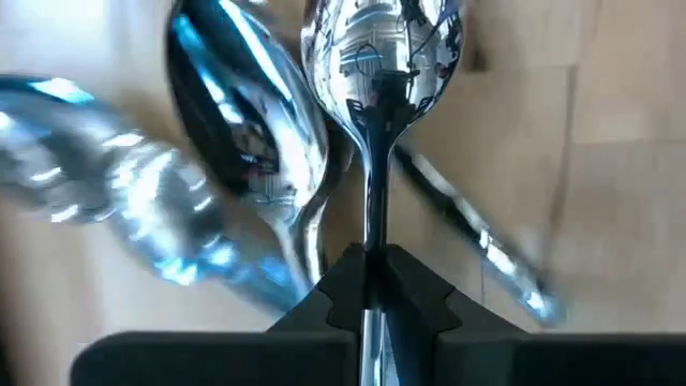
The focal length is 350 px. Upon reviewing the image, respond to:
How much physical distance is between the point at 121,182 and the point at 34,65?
0.064 m

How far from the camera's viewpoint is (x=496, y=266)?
111mm

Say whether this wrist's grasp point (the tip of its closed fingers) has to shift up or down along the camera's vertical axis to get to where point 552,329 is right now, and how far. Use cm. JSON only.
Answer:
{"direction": "down", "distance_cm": 2.4}

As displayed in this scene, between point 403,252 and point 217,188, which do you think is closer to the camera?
point 403,252

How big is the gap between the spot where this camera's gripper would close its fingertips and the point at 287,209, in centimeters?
3.3

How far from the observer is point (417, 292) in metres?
0.071

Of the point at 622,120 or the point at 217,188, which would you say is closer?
the point at 622,120

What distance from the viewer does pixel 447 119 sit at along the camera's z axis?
105mm

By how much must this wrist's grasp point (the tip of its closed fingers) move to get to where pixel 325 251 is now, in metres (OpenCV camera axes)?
(-0.017, 0.000, 0.011)

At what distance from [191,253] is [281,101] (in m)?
0.060

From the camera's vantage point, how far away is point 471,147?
0.105m

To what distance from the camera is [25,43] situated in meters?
0.129

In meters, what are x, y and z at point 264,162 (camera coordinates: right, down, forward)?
(-0.026, -0.011, 0.110)

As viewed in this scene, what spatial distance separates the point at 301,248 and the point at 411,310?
5.5cm

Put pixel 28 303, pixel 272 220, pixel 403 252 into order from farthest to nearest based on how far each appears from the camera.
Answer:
pixel 28 303 > pixel 272 220 > pixel 403 252

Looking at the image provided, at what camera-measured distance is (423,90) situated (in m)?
0.090

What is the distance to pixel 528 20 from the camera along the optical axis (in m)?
0.095

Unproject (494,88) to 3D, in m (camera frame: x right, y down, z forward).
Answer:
(0.043, -0.031, 0.101)

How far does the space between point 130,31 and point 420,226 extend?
12.1 centimetres

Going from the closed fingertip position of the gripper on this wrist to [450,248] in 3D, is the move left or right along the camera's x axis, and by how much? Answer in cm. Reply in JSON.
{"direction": "right", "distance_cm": 2.4}

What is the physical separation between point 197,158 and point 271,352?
96 mm

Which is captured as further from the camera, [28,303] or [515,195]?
[28,303]

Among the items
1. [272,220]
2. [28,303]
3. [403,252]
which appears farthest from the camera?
[28,303]

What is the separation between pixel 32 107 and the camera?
11.1 cm

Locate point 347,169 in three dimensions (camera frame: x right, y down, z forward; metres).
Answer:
(0.001, -0.009, 0.113)

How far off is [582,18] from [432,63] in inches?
1.73

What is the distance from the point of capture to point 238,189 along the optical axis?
114 millimetres
